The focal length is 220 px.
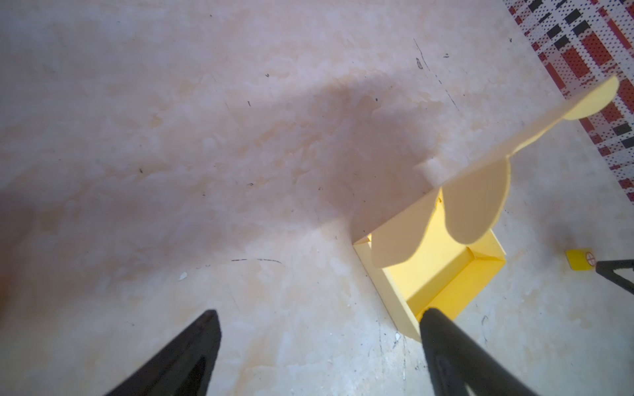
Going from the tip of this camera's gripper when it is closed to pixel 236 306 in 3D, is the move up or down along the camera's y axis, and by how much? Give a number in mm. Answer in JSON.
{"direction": "down", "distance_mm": 44}

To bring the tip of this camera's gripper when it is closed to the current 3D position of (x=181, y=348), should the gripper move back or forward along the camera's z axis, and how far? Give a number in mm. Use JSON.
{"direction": "back", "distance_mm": 23}

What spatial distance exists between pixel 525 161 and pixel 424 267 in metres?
0.297

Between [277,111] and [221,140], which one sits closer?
[221,140]

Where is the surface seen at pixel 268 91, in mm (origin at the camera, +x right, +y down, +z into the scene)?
(-67, -121, 278)

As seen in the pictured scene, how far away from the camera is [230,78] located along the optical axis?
268 millimetres

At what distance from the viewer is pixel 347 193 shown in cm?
27.1

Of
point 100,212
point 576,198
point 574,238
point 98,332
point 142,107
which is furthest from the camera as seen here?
point 576,198

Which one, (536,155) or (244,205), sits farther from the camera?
(536,155)

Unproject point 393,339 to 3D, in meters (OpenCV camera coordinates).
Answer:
(0.076, 0.144, 0.239)

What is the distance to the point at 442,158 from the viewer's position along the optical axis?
1.101 ft

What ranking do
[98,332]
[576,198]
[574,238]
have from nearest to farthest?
[98,332]
[574,238]
[576,198]

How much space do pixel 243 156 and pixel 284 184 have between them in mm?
54

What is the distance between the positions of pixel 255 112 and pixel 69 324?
0.776 ft

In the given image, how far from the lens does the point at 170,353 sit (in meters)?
0.068

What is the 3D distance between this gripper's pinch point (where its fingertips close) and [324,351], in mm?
152

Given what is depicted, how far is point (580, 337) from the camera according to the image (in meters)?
0.317

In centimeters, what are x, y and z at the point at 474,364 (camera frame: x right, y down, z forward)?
(4.5, 4.7, 6.6)

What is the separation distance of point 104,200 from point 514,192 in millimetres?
531

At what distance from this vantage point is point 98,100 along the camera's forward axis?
21.9 cm

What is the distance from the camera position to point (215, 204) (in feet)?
0.734

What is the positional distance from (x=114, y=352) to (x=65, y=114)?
0.203m

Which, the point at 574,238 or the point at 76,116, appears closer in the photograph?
the point at 76,116

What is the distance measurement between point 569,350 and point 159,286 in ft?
1.666

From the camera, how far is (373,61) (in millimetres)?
350

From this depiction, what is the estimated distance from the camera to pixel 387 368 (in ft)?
0.752

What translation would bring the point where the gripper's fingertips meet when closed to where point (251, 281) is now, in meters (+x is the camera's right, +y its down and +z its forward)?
(-0.067, 0.027, 0.120)
